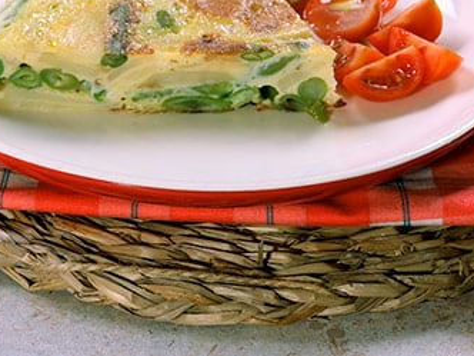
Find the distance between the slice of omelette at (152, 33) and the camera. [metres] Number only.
0.739
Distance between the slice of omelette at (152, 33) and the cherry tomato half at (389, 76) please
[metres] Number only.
0.099
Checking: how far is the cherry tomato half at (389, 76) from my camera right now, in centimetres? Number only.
74.1
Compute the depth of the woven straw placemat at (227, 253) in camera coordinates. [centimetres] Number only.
68.5
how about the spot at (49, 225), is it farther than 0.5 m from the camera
yep
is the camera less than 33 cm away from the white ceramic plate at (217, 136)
nope
